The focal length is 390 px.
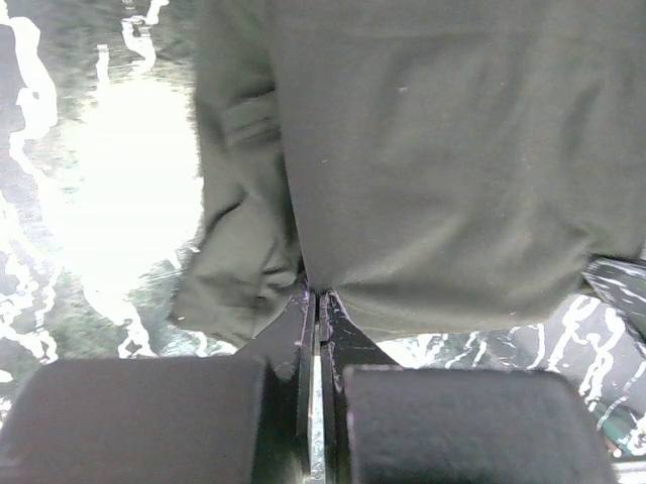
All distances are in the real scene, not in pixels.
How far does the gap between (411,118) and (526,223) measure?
0.259 feet

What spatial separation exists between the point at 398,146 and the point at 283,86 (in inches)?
2.18

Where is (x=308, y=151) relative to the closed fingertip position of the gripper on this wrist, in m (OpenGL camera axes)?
(-0.005, 0.060, -0.022)

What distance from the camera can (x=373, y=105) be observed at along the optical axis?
0.165 m

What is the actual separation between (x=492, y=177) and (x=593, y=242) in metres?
0.066

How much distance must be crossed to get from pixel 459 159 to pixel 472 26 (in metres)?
0.060

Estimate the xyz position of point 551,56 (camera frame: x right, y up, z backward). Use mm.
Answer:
(110, 91, -188)

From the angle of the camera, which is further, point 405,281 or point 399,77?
point 405,281

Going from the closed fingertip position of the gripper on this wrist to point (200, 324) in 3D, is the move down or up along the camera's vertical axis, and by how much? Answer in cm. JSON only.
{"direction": "down", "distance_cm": 2.8}

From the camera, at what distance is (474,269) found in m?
0.194

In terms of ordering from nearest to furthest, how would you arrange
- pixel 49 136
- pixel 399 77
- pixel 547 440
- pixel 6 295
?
pixel 547 440
pixel 399 77
pixel 49 136
pixel 6 295

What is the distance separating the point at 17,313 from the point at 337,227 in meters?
0.201

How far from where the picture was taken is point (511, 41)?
0.182 metres

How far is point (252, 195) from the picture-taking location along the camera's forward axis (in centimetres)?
19.4

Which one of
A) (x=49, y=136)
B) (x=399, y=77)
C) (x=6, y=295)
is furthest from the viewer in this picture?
(x=6, y=295)

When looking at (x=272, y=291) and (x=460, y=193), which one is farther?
(x=272, y=291)

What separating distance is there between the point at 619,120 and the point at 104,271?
29.0cm

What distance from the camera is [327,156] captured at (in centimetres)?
17.1

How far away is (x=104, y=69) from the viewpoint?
18.7 cm

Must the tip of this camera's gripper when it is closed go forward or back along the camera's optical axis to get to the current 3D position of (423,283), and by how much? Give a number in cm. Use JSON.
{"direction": "forward", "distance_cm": 4.8}

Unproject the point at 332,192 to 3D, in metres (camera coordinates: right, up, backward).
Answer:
(0.004, 0.024, -0.177)

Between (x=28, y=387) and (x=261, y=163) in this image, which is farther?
(x=261, y=163)

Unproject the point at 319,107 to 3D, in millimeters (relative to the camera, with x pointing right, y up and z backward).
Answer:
(-2, 58, -165)

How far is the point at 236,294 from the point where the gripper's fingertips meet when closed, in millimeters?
96

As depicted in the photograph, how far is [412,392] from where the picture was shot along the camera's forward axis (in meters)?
0.041

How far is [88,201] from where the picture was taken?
0.696ft

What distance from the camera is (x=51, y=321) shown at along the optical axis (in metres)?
0.238
